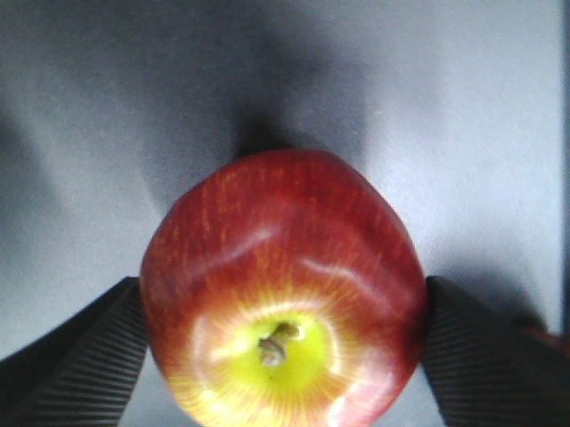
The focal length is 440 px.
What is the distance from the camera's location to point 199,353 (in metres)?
0.093

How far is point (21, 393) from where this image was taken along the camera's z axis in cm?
6.6

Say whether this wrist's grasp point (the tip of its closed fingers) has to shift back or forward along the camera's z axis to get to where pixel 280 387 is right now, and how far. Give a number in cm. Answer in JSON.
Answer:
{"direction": "back", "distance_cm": 2.3}

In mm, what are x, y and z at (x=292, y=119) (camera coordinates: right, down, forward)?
(3, -27, 151)

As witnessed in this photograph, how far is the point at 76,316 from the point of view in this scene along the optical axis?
9.4 cm

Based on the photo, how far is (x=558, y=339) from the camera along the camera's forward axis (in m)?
0.182

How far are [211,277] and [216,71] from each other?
8.0 centimetres

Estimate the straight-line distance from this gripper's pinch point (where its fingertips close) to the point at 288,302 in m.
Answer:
0.032

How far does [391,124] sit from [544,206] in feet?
0.227

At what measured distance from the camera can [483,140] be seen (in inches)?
6.14

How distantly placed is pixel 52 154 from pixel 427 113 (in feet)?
0.425

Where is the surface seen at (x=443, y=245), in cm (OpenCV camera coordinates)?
(6.2, 1.8, 17.3)

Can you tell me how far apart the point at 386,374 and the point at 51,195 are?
129 millimetres

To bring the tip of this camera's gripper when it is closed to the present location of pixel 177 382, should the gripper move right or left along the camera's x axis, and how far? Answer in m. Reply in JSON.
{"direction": "left", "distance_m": 0.023}

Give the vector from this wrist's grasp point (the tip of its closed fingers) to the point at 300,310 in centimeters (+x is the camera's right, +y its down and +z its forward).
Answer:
(0.3, -0.7, -3.0)

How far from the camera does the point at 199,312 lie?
3.55 inches

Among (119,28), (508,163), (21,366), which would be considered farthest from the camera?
(508,163)

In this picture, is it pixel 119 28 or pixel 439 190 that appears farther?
pixel 439 190

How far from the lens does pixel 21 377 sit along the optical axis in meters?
0.071

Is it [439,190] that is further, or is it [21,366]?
[439,190]

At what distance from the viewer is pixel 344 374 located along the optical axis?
0.318ft

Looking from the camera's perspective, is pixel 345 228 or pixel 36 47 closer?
pixel 345 228

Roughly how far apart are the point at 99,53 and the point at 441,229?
0.135 meters

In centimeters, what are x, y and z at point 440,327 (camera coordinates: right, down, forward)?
(3.8, 3.1, 10.7)

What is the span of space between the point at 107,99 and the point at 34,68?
0.024 metres

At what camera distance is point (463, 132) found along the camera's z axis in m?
0.155

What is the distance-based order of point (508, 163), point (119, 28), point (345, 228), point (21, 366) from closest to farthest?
point (21, 366), point (345, 228), point (119, 28), point (508, 163)
